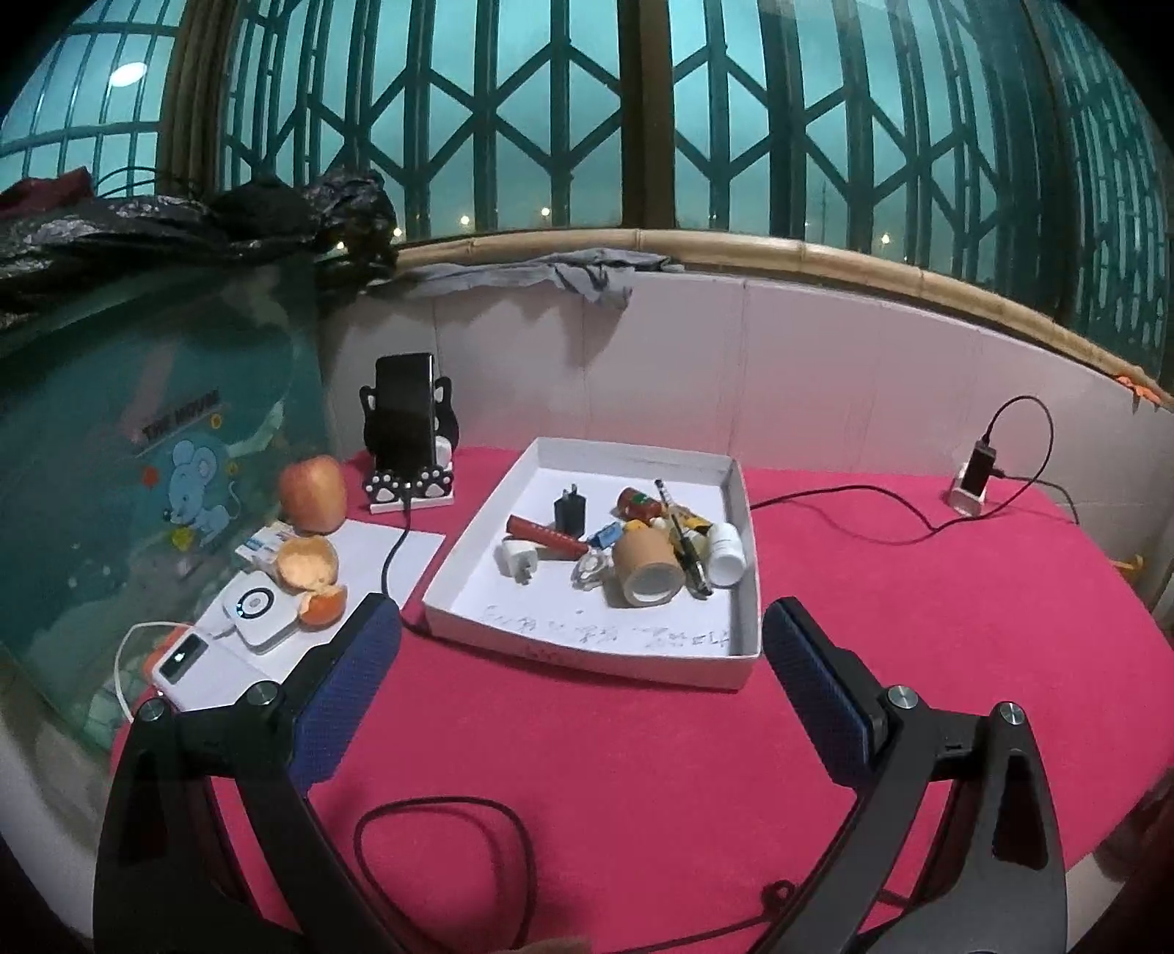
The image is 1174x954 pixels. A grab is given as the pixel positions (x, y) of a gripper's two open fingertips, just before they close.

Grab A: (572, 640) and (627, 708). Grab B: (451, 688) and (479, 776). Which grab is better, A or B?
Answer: A

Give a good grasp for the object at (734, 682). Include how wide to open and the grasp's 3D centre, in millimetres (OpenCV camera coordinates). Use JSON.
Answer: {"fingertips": [[580, 641], [609, 706]], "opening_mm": 62, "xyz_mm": [10, 137, 305]}

